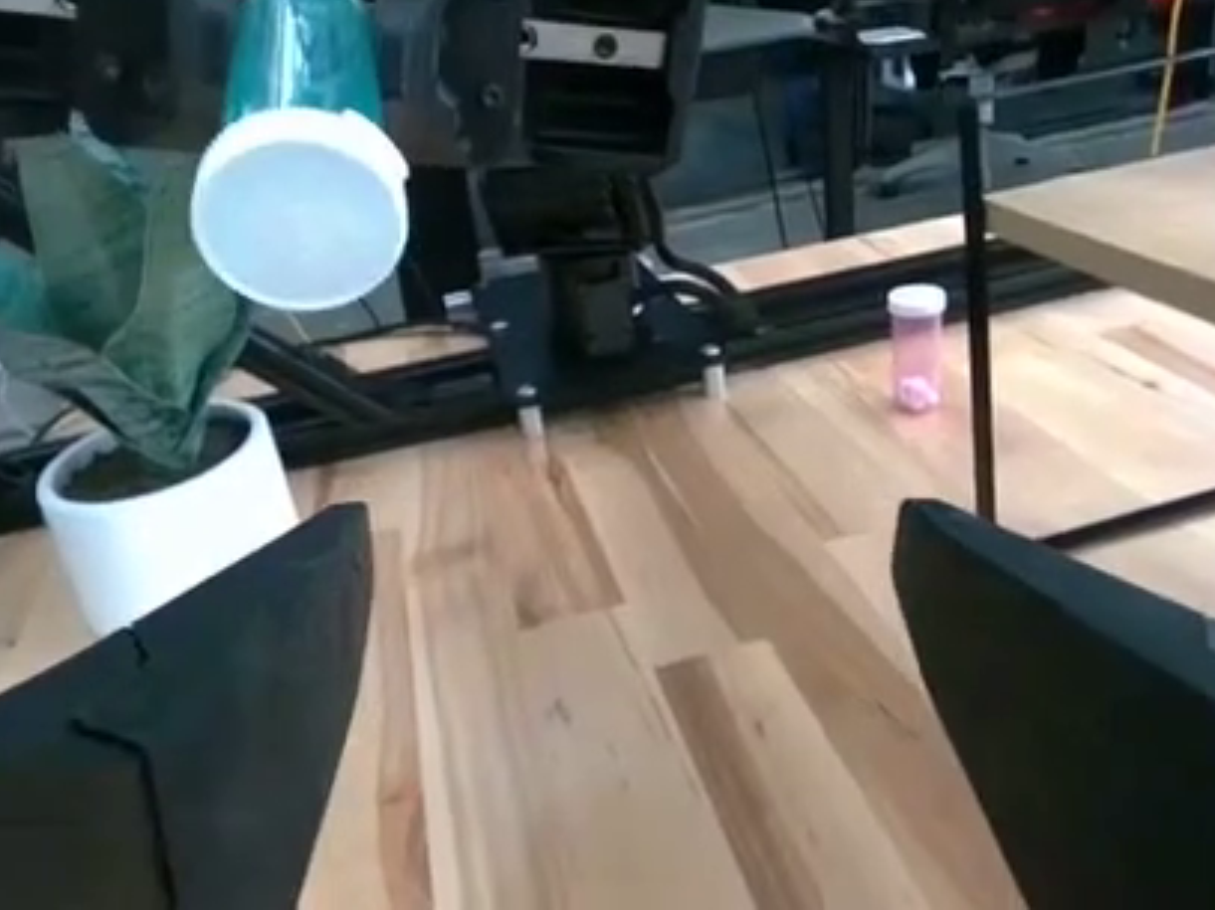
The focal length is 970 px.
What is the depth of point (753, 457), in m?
0.48
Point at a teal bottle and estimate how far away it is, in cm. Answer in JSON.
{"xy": [308, 34], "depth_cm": 13.7}
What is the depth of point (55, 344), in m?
0.35
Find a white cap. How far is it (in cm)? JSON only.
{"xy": [303, 222], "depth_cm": 12.1}
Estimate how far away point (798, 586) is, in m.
0.39
